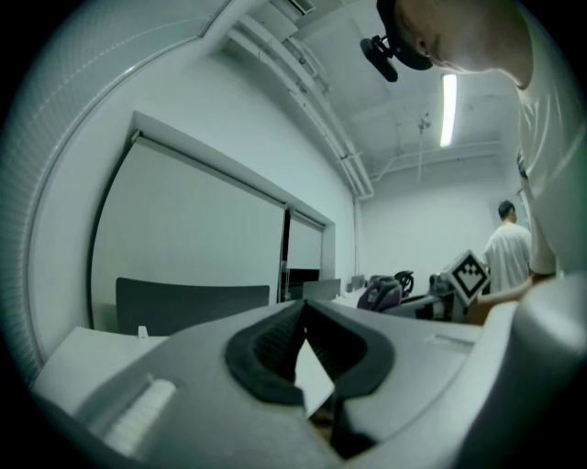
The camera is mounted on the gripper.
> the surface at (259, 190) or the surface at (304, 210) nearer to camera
the surface at (259, 190)
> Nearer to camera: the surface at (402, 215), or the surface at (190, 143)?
the surface at (190, 143)
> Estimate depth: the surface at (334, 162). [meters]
2.31 m
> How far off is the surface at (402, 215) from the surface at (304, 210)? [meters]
2.34 m
